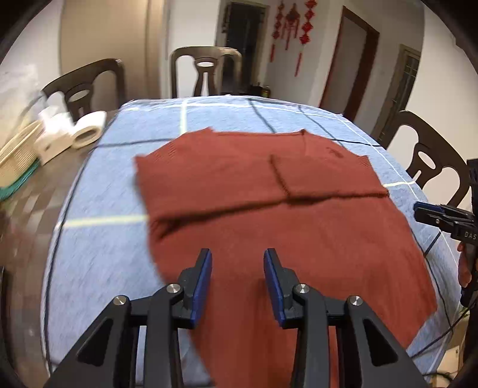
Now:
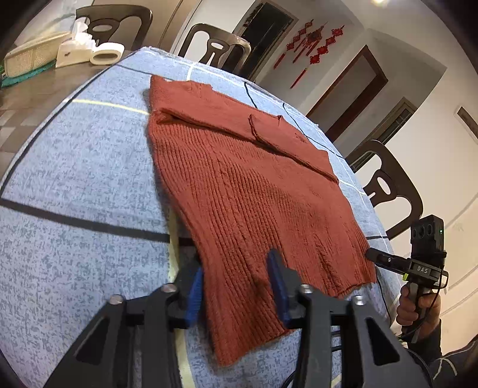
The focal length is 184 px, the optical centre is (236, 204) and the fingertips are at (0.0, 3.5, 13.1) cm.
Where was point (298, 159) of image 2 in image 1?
[342, 195]
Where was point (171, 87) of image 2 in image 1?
[163, 162]
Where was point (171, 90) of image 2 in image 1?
[163, 171]
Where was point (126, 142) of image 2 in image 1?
[133, 283]
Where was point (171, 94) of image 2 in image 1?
[165, 176]
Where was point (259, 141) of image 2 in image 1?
[292, 199]
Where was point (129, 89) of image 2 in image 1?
[118, 183]
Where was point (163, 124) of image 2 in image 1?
[165, 237]
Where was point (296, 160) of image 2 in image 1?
[340, 196]
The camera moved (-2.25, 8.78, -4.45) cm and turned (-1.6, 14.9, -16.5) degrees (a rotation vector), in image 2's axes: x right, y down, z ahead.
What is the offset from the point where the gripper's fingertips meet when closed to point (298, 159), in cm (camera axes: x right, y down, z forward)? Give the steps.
Match in image 1: (342, 195)
Lens distortion: too large to triangulate
Depth by eye ≈ 28.5 cm
Right of the camera ≈ 10.2 cm
Down from the camera ≈ -7.4 cm
Offset = (right, down, depth) - fingertips = (10.2, -7.4, 28.5) - (0.0, 3.5, 13.1) = (10.2, -10.9, 15.4) cm
Would the fingertips close on that exact spot? no
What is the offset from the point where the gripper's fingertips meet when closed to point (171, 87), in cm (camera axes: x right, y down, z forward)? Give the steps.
Match in image 1: (163, 162)
Lens distortion: too large to triangulate
Depth by eye ≈ 21.9 cm
Right of the camera ≈ -9.5 cm
Down from the camera ≈ -17.4 cm
Offset = (right, down, depth) - fingertips = (-9.5, -17.4, 21.9) - (0.0, 3.5, 13.1) = (-9.5, -20.9, 8.8) cm
Would the fingertips close on that exact spot? no
